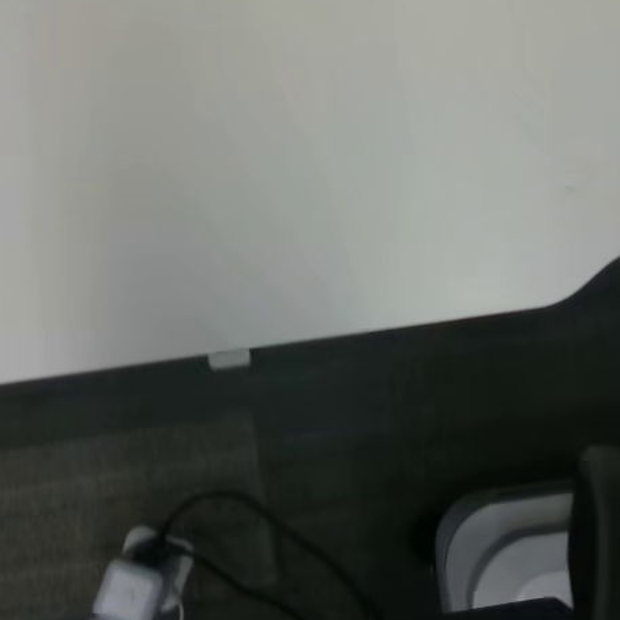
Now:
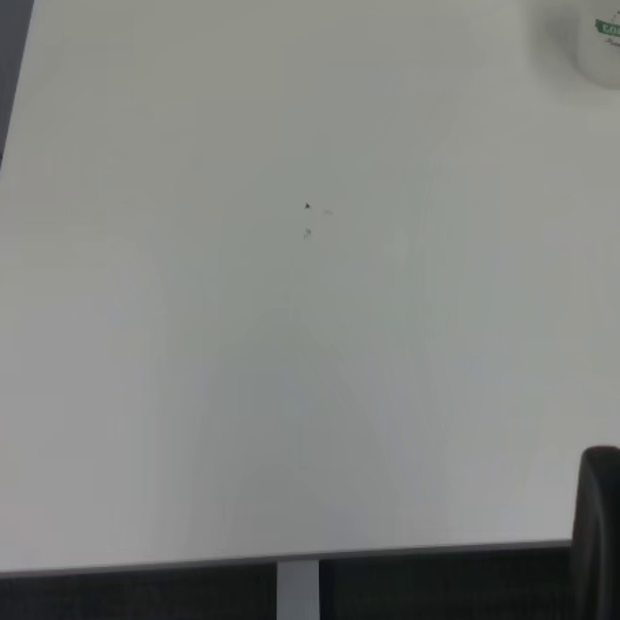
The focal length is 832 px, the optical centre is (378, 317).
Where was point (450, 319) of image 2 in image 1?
[350, 82]
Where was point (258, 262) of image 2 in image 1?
[115, 19]
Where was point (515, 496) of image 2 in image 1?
[428, 277]
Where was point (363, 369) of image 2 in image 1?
[257, 150]
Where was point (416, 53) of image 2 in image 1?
out of view
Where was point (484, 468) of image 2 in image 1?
[395, 250]
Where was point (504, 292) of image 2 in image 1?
[410, 43]
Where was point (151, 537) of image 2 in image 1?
[54, 351]
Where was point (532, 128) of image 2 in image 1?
out of view
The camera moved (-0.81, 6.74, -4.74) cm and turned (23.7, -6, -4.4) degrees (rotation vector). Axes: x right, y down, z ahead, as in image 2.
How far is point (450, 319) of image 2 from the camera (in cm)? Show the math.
In image 1: (350, 82)
Lens distortion: small
Corrected for the turn = (350, 82) rotated by (-23.7, 6, 4.4) degrees = (442, 435)
Disparity in y = 435 - 319 = 116 px
Pixels from centre = 435 - 317 = 118 px
Depth = (focal length * move down - pixels from centre * move ahead) / disparity = (832 * 6.74 - 118 * (-4.74)) / 116 = (5607.68 - (-559.32)) / 116 = 6167 / 116 = 53.2 cm
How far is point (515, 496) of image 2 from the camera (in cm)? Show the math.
In image 1: (428, 277)
Lens distortion: small
Corrected for the turn = (428, 277) rotated by (-23.7, 6, 4.4) degrees = (513, 645)
Disparity in y = 645 - 496 = 149 px
Pixels from centre = 645 - 317 = 328 px
Depth = (focal length * move down - pixels from centre * move ahead) / disparity = (832 * 6.74 - 328 * (-4.74)) / 149 = (5607.68 - (-1554.72)) / 149 = 7162.4 / 149 = 48.1 cm
